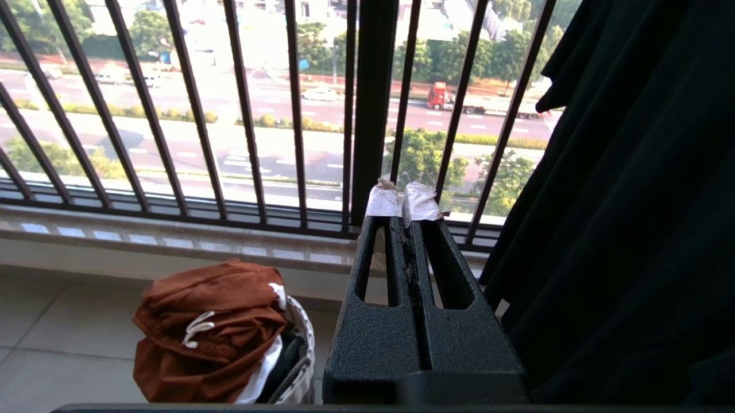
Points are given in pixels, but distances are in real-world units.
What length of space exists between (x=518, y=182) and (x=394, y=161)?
359 millimetres

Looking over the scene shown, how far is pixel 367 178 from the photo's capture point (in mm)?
1021

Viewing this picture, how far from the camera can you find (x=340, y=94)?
885 millimetres

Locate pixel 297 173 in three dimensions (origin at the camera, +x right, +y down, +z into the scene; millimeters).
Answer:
(-210, -104, 1059)

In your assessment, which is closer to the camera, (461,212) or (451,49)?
(451,49)

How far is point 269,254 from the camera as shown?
44.98 inches

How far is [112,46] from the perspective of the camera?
0.824m

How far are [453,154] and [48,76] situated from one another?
1.024 metres

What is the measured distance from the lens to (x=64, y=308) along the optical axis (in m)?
1.237

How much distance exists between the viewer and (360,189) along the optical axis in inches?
41.35

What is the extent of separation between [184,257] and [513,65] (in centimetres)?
112.0

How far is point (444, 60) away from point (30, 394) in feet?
4.750

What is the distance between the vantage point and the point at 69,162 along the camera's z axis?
110.2cm

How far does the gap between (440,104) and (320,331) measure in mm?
856

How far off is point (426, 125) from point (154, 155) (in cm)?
77.3

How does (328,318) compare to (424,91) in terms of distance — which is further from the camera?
(328,318)

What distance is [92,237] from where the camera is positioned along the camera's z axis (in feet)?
3.785

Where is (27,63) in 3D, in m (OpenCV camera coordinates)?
(-0.804, -0.344, 0.858)

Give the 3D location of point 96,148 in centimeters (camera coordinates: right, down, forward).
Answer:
(-78.3, -17.7, 104.7)

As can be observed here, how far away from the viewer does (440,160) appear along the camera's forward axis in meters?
1.003
